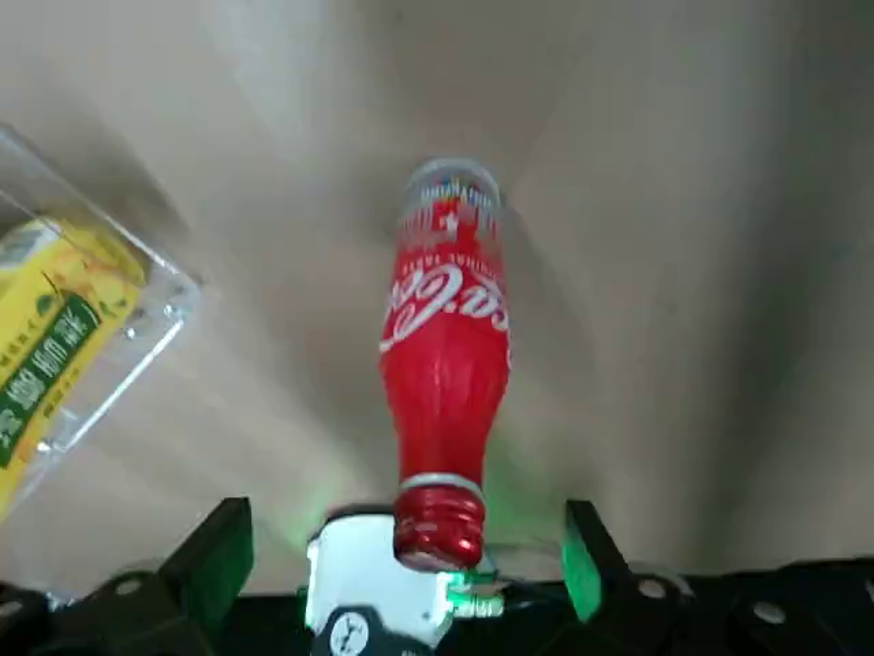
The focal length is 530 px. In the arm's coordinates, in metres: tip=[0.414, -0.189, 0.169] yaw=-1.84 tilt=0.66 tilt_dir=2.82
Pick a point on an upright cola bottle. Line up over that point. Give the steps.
Upright cola bottle: pixel (445, 391)
Where the gripper would land: (414, 466)
Gap right in the picture ≈ 0.009 m
Gap up in the picture ≈ 0.005 m
Picture right, in the arm's axes = (cos(yaw), sin(yaw)) = (cos(-1.84), sin(-1.84)) = (-0.266, -0.964)
Picture up, in the arm's axes = (-sin(yaw), cos(yaw)) = (0.964, -0.266)
Move = gap right * picture right + gap up * picture up = 0.009 * (-0.266, -0.964) + 0.005 * (0.964, -0.266) = (0.002, -0.010) m
Goal = tip + move = (0.414, -0.189) + (0.002, -0.010) = (0.416, -0.199) m
Length of the move = sqrt(0.002^2 + (-0.010)^2) = 0.010 m
Lined up to begin with (within 0.02 m)? 0.010 < 0.02, so yes
